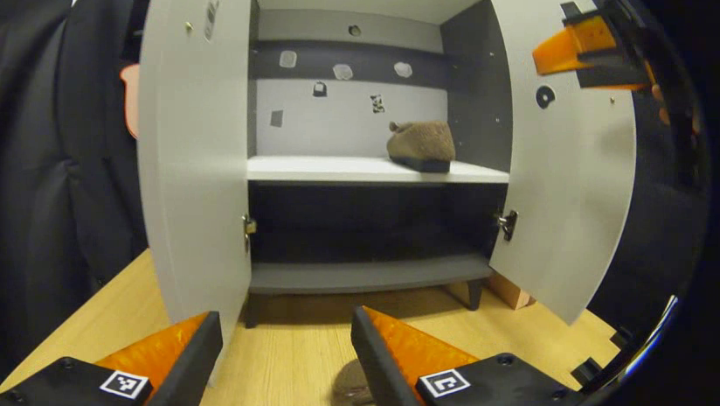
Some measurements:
What's the camera's distance to the brown fuzzy slipper at pixel [419, 146]?
A: 0.44 m B: 0.26 m C: 0.15 m D: 0.76 m
A
If I drew a straight line from the point at [435, 74] to the brown fuzzy slipper at pixel [419, 146], how long would it be?
A: 0.56 m B: 0.21 m C: 0.34 m D: 0.91 m
C
Quick sanity check: the point at [435, 74] more than 0.29 m out from the camera?
A: No B: Yes
B
Depth reading at the point at [79, 35]?
A: 0.41 m B: 0.73 m
A
Q: distance between the point at [463, 229] and the point at [294, 147]?
A: 0.45 m B: 0.23 m
A
Which sits closer to the camera, the point at [463, 229] or the point at [484, 37], in this frame?
A: the point at [484, 37] B: the point at [463, 229]
A
How far does the camera sit from the point at [413, 235]?
A: 0.36 m B: 0.68 m C: 0.19 m
B
Distance of the point at [72, 252] from the lens?
A: 0.51 m B: 0.97 m
A
